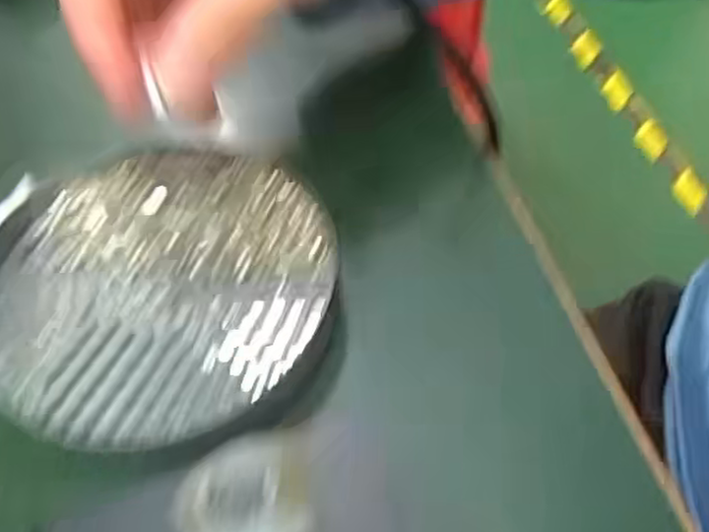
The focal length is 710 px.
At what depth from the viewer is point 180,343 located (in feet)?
0.760

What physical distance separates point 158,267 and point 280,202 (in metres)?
0.047

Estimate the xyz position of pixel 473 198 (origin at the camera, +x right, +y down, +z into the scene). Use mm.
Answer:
(53, -30, 316)

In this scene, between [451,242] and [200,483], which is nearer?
[200,483]

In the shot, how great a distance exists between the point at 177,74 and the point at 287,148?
0.112 meters

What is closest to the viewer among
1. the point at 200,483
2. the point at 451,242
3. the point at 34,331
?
the point at 200,483

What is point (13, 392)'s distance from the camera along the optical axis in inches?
8.80

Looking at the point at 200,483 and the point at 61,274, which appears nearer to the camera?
the point at 200,483

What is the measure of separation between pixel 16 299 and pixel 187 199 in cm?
6.5

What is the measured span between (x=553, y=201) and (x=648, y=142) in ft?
0.738

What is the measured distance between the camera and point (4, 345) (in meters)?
0.234

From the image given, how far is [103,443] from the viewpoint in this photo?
21.0cm

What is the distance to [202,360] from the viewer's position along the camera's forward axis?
0.750 feet

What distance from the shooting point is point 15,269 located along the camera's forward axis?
0.816 feet

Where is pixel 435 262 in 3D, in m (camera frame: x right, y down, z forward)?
(0.036, -0.001, 0.316)

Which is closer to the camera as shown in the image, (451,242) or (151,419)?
(151,419)

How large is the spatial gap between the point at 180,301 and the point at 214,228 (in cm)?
2.9

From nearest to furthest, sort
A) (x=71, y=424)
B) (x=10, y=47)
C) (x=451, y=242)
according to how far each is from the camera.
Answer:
(x=71, y=424)
(x=451, y=242)
(x=10, y=47)

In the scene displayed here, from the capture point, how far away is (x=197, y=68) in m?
0.211

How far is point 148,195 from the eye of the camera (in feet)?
0.846

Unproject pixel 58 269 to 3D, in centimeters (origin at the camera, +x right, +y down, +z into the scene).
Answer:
(-10.0, 0.1, 24.8)

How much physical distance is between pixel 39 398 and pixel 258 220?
0.292 ft

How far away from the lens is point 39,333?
0.236m
